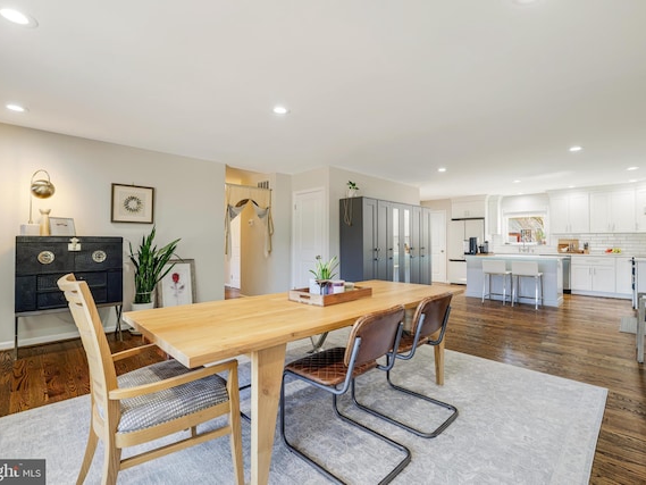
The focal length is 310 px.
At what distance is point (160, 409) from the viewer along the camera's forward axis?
1.31 meters

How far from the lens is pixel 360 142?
3.92 metres

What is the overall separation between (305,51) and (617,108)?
2.96m

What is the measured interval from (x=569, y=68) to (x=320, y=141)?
2.46 metres

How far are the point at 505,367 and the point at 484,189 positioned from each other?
17.7ft

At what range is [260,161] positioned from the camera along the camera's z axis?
4.86 meters

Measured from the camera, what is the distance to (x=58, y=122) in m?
3.30

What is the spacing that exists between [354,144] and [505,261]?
12.7 ft

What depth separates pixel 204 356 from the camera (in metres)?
1.12

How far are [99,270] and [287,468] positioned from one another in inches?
126

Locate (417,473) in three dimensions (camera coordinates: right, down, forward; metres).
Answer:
(0.47, 1.14, 1.53)

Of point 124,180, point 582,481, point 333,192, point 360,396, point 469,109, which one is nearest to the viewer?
point 582,481

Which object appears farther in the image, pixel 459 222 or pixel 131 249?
pixel 459 222

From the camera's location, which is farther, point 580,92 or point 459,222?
point 459,222

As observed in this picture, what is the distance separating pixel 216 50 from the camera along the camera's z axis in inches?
81.0

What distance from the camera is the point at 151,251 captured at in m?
4.30

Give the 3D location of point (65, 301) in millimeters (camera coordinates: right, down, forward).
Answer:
(-2734, 627, 3393)

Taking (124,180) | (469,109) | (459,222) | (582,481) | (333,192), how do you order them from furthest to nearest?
(459,222)
(333,192)
(124,180)
(469,109)
(582,481)

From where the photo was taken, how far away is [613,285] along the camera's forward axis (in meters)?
6.16

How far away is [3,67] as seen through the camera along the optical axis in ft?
7.50

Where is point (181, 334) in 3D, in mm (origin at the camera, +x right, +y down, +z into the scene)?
(-615, 400, 1376)

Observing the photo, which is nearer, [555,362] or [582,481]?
[582,481]

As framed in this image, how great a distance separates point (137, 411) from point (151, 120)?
2.93 m
